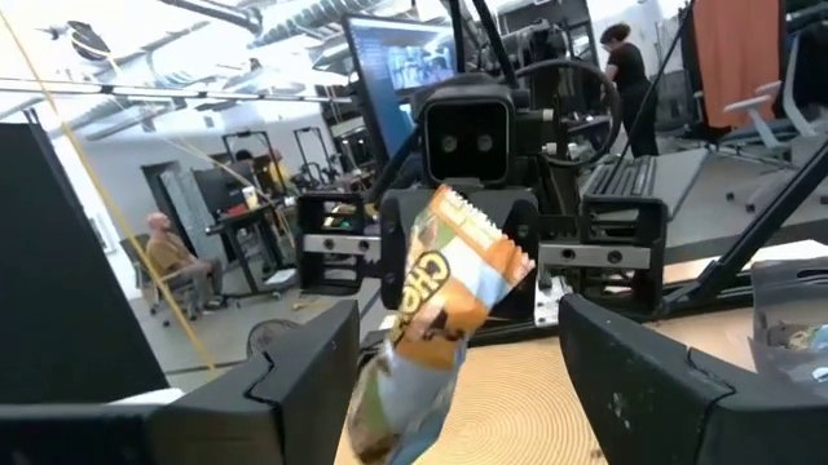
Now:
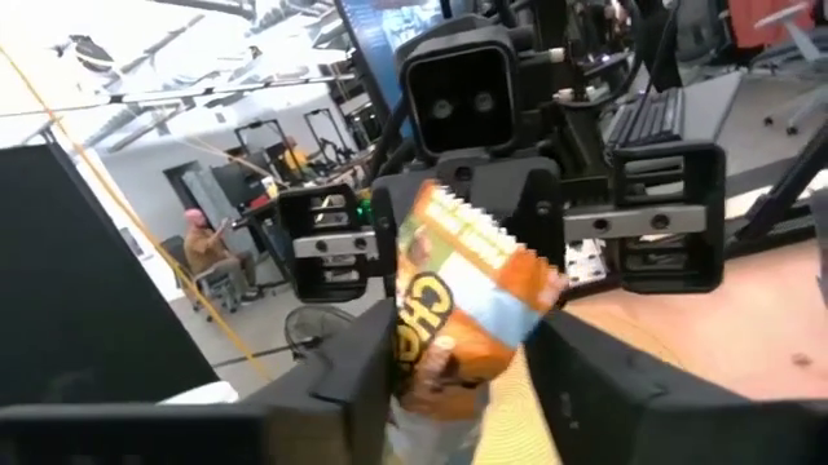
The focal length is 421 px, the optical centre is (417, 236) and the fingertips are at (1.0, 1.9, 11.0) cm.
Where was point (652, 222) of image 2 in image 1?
[608, 257]
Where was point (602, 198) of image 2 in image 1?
[570, 234]
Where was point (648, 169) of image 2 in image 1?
[611, 221]
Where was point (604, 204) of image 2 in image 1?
[572, 240]
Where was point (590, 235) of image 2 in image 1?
[559, 266]
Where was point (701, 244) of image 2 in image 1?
[645, 280]
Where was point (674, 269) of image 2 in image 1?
[622, 299]
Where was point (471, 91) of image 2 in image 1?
[475, 132]
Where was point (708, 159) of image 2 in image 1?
[656, 212]
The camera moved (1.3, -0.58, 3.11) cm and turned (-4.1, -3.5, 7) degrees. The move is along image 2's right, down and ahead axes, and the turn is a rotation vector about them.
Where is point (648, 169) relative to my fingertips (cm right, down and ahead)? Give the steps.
In image 1: (611, 221)
Lens distortion: small
Without the rotation = (611, 221) rotated by (4.1, 3.5, -7) degrees = (639, 164)
Disparity in x = 639 - 648 = -9 px, too small to triangulate
Depth ≈ 15.9 cm
Right of the camera = (x - centre x) · depth / focal length = (648 - 417) · 15.9 / 421 = 8.7 cm
Down from the camera = (y - centre y) · depth / focal length = (169 - 236) · 15.9 / 421 = -2.5 cm
Offset = (right, down, depth) - fingertips = (8.7, -2.5, 15.9) - (1.0, 1.9, 11.0) = (7.7, -4.4, 4.9) cm
Between the fingers? no
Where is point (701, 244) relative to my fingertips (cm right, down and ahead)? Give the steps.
In image 1: (645, 280)
Lens distortion: small, but the parallax is too slight for a reliable depth
Depth ≈ 15.4 cm
Right of the camera = (x - centre x) · depth / focal length = (701 - 417) · 15.4 / 421 = 10.4 cm
Down from the camera = (y - centre y) · depth / focal length = (244 - 236) · 15.4 / 421 = 0.3 cm
Offset = (right, down, depth) - fingertips = (10.4, 0.3, 15.4) - (1.0, 1.9, 11.0) = (9.4, -1.6, 4.4) cm
Between the fingers? no
